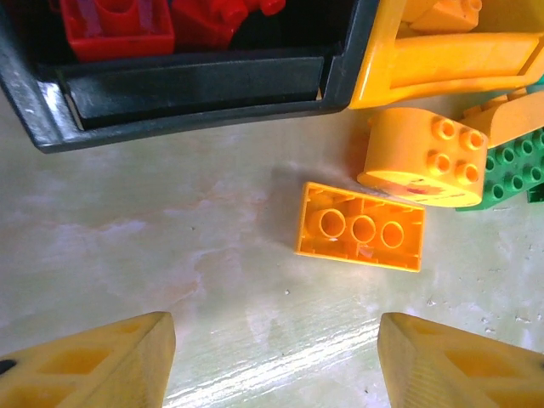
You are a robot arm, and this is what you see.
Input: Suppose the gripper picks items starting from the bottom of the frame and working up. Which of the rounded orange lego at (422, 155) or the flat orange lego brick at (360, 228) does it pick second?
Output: the rounded orange lego
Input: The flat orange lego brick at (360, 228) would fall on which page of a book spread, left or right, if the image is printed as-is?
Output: right
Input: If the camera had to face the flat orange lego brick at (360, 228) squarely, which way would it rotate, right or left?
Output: right
